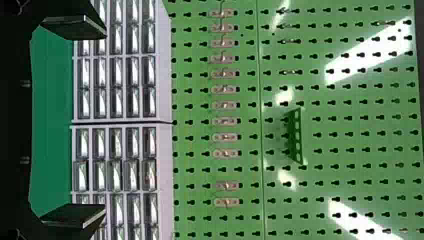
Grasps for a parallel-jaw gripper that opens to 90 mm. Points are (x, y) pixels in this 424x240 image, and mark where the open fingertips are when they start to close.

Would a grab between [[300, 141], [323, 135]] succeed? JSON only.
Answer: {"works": false, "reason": "finger_hits_object"}

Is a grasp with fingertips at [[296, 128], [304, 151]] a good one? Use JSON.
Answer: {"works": false, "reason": "too_narrow"}

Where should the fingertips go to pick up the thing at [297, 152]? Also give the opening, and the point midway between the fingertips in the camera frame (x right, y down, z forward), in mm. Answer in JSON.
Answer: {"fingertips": [[288, 134], [311, 135]], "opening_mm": 64, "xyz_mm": [250, 37, 620]}

